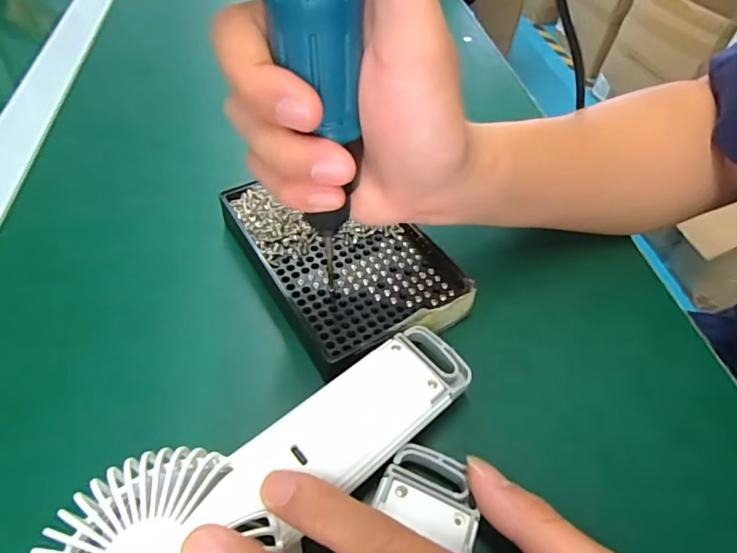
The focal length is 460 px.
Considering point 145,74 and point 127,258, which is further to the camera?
point 145,74

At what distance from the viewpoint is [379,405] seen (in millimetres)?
190

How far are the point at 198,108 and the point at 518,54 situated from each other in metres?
2.150

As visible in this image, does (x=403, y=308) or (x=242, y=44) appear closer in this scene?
(x=242, y=44)

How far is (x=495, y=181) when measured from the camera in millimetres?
204

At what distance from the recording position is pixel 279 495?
6.14 inches

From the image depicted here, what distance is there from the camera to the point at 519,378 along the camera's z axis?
235 mm

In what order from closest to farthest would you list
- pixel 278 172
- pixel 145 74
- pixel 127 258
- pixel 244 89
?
pixel 244 89, pixel 278 172, pixel 127 258, pixel 145 74

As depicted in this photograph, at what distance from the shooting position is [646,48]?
1.610 metres

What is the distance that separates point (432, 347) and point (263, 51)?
0.144 metres

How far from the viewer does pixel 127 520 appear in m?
0.150

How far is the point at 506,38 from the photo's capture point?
5.557 ft

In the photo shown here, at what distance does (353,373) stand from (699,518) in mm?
157

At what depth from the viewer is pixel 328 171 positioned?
16.6 cm

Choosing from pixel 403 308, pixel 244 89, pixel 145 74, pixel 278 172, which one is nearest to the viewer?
pixel 244 89

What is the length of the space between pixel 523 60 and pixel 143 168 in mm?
2222

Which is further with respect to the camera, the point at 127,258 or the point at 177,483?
the point at 127,258

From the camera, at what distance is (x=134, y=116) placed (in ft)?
1.218

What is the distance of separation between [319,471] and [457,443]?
70mm

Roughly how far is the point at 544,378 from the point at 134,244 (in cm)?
25.1

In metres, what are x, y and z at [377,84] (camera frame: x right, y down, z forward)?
(0.003, -0.065, 0.155)

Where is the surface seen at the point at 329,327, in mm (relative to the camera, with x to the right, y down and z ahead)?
(-20, 26, 231)

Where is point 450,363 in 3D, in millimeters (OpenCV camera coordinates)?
(38, 40, 214)
